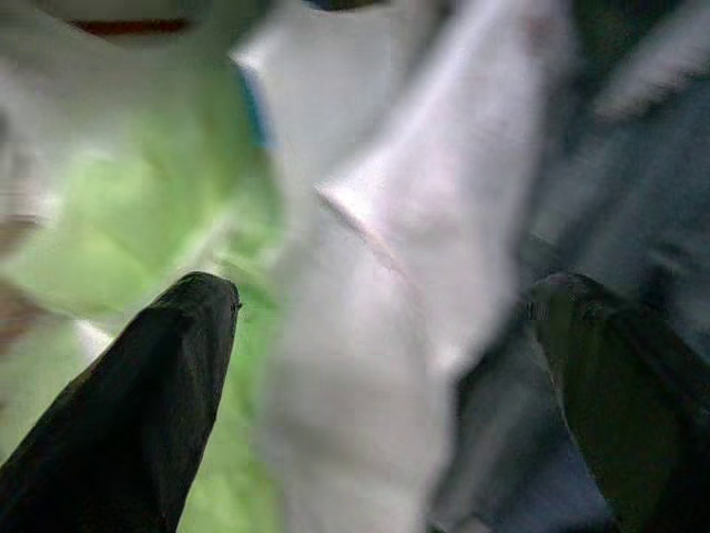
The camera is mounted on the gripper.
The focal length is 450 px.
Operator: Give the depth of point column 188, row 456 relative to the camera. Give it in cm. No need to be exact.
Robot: Depth: 8 centimetres.
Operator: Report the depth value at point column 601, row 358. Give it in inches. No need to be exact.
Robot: Depth: 3 inches.
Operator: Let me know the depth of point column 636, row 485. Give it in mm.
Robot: 69 millimetres or so.
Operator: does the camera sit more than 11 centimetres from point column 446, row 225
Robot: Yes.
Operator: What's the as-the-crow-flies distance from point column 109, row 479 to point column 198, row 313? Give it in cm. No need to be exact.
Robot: Approximately 3 centimetres.
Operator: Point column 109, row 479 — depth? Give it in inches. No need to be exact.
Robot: It's about 2 inches away.
